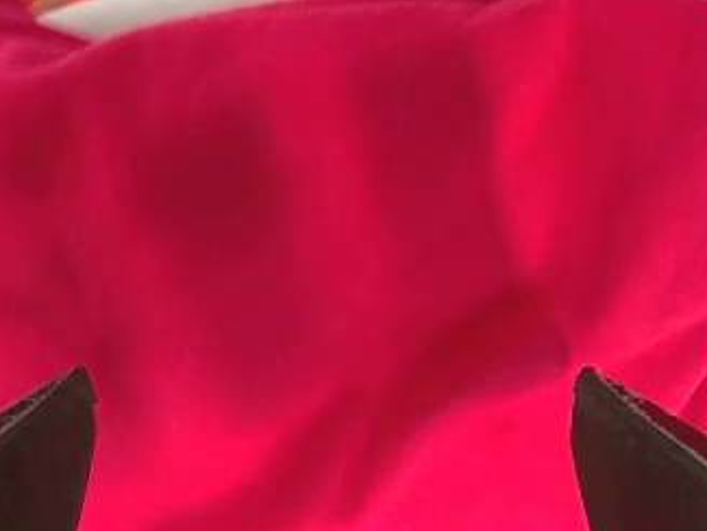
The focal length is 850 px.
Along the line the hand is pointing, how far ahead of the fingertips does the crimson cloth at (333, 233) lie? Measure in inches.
~1.1 in
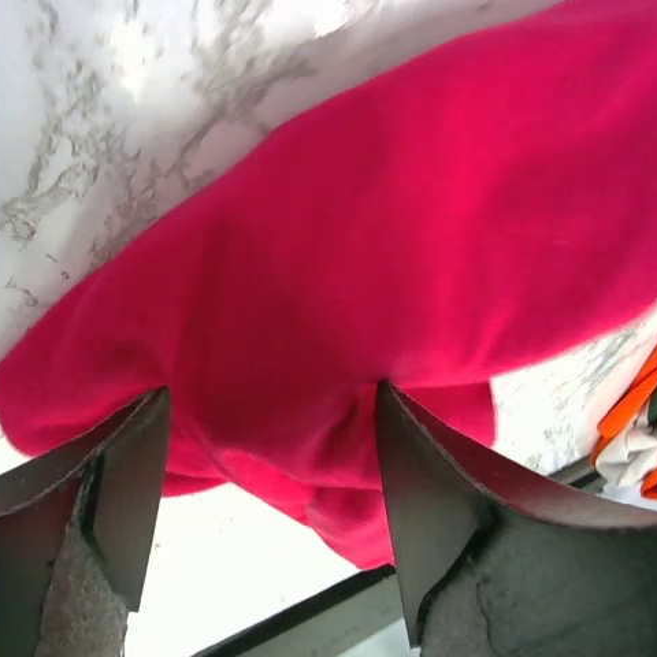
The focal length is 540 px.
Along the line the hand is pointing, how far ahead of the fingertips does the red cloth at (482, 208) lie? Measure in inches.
~1.4 in
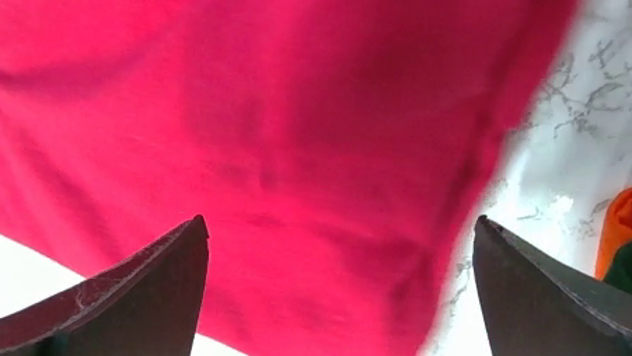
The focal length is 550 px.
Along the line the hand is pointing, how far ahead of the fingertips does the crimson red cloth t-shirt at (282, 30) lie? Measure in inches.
~2.0 in
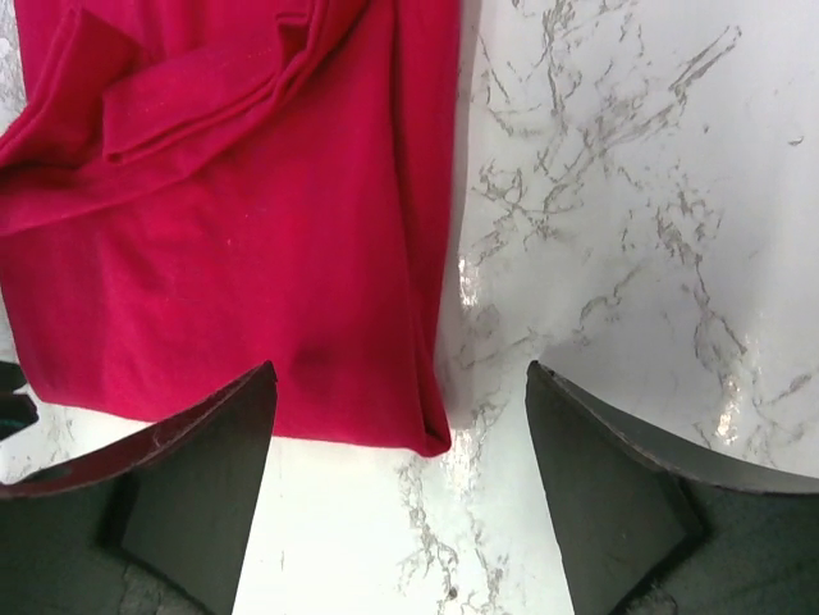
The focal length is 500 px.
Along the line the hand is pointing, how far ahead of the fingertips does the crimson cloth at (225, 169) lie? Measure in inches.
~2.9 in
